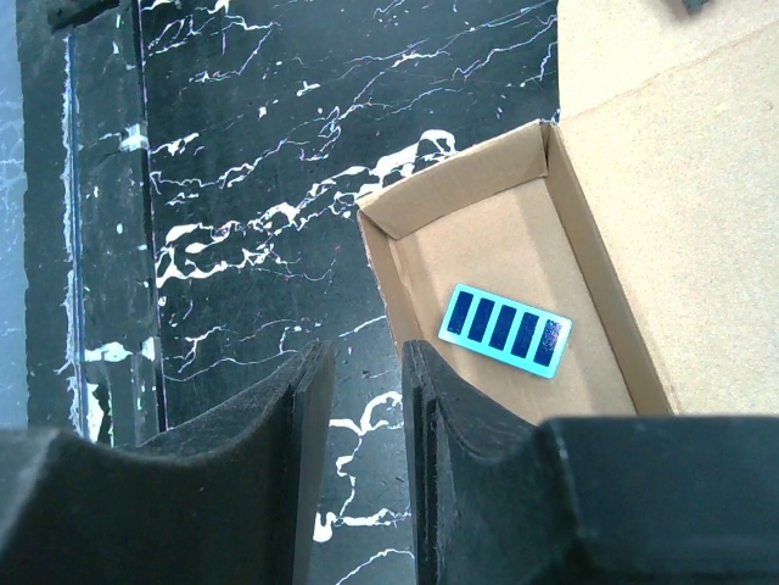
Prompt: For the box at (626, 219), what's the left/right correction for the gripper? Round it.
Response: 4 in to the right.

Prompt: Before grasping the small blue ribbed block, does the gripper need to go left?
Response: No.

Prompt: How far in the gripper's pointing direction does the box at (626, 219) lie beyond the fingertips? Round it.
Response: 2 in.

